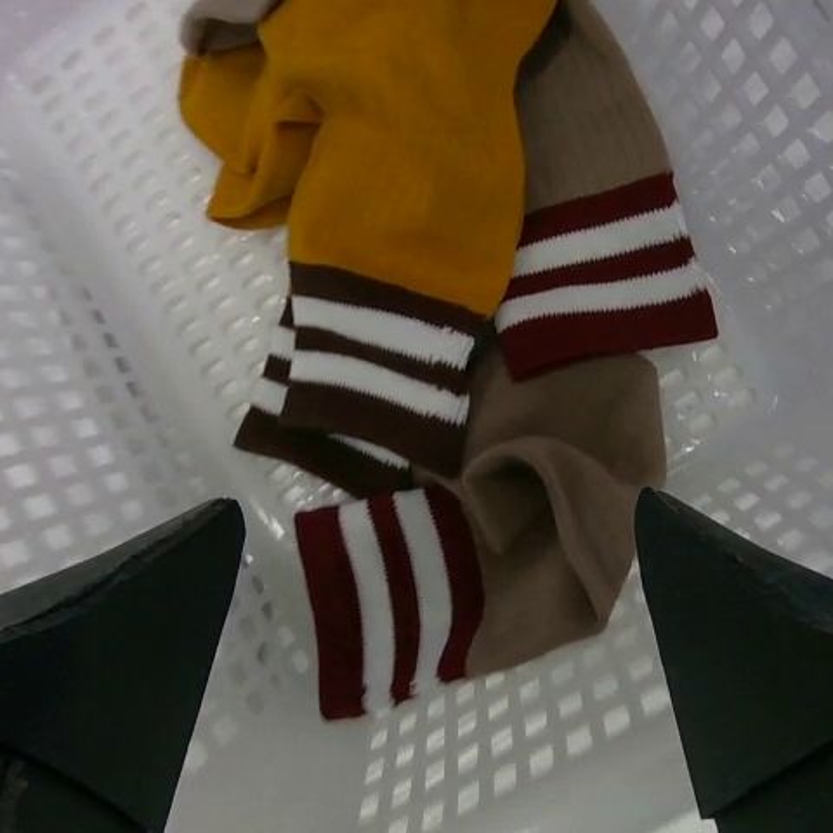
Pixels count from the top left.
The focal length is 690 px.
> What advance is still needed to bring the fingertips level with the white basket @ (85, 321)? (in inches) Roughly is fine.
Around 4 inches forward.
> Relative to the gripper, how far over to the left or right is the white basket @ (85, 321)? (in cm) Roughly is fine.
13 centimetres to the left, roughly.
